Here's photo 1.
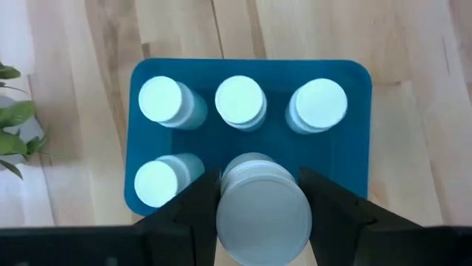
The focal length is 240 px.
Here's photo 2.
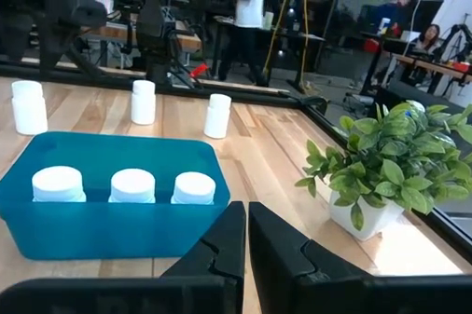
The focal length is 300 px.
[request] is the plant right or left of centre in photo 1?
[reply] left
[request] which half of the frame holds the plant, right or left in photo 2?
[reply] right
